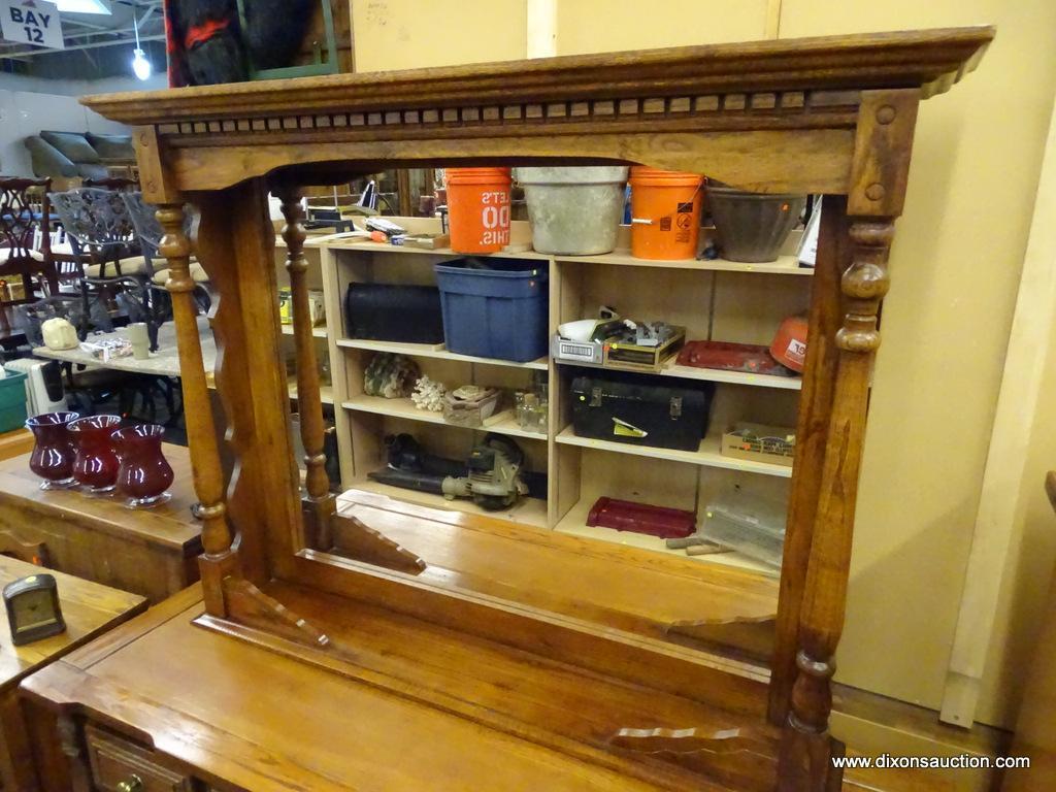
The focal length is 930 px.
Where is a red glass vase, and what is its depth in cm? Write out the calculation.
Location: (141, 466)
Edge pixels: (137, 426), (146, 508)
Size in the image = √((146 − 137)² + (508 − 426)²) = 82 px
Actual size ≈ 15.5 cm
Depth = focal length × actual size / size in the image = 930 × 15.5 / 82 = 175.8 cm
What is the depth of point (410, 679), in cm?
125.7
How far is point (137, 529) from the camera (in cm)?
165.0
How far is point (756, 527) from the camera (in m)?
2.132
